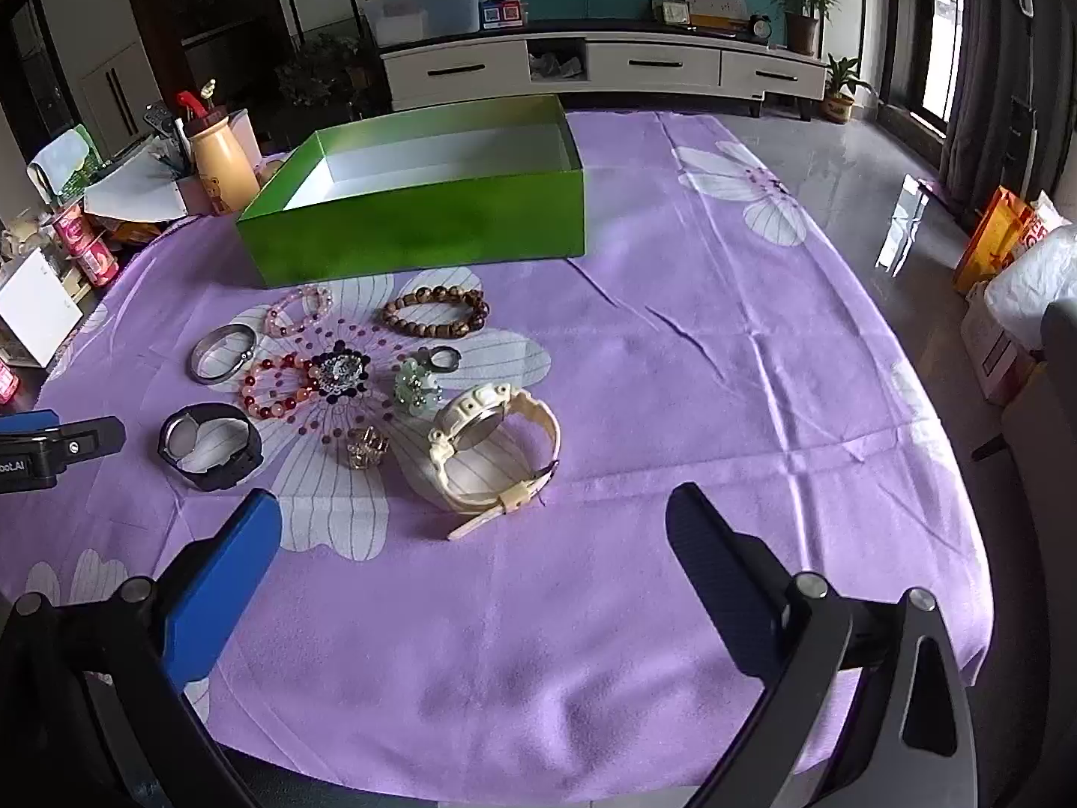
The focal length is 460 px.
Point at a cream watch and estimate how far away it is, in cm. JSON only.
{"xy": [468, 420], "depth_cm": 21.4}
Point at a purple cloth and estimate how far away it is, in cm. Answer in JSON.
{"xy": [543, 656], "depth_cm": 16.5}
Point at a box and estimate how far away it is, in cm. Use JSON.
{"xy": [477, 180], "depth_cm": 29.8}
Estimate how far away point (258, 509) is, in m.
0.095
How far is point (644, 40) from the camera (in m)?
1.460
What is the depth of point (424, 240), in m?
0.338
